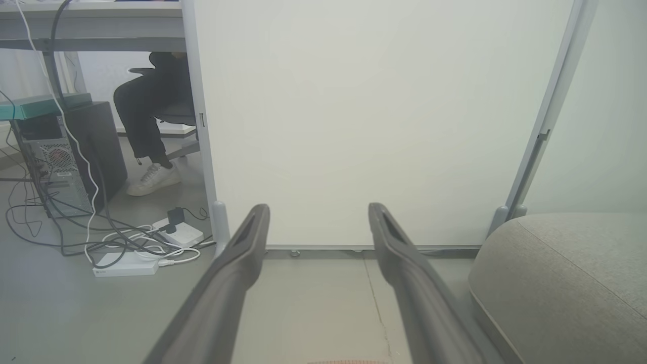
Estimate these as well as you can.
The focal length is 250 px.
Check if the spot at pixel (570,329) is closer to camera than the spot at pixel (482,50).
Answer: yes
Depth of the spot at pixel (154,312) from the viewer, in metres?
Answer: ~0.647 m
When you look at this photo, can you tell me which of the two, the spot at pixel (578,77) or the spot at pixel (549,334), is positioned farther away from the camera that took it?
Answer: the spot at pixel (578,77)
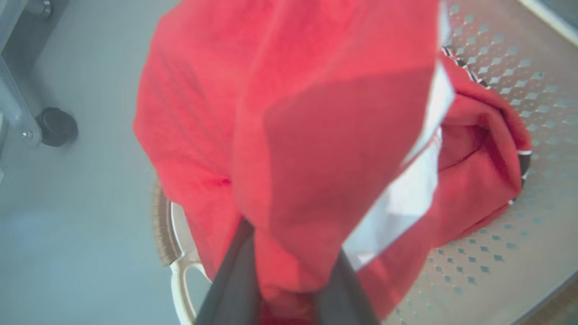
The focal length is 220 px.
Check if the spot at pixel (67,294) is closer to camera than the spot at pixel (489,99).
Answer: no
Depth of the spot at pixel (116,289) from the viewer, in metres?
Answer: ~0.384 m
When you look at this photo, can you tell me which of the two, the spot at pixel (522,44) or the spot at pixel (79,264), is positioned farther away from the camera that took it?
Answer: the spot at pixel (79,264)
